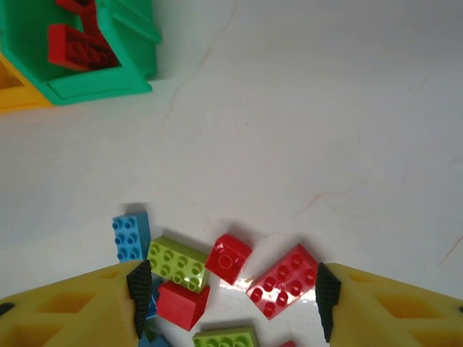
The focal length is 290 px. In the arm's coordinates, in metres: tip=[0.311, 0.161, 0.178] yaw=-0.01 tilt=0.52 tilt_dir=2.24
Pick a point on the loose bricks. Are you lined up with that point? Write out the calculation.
Loose bricks: pixel (281, 281)
Going straight down, the gripper lands at: (297, 200)
Offset right in the image ≈ -0.009 m
Offset up in the image ≈ -0.067 m
Image right, in the arm's axes = (cos(yaw), sin(yaw)) = (cos(-0.01), sin(-0.01)) = (1.000, -0.010)
Image up, in the arm's axes = (-sin(yaw), cos(yaw)) = (0.010, 1.000)
Move = offset right × image right + offset up × image up = -0.009 × (1.000, -0.010) + (-0.067) × (0.010, 1.000) = (-0.010, -0.067) m
New position = tip + move = (0.311, 0.161) + (-0.010, -0.067) = (0.301, 0.094) m
Length of the move = √((-0.010)² + (-0.067)²) = 0.068 m
Lined up (within 0.02 m)? 0.068 ≥ 0.02, so no
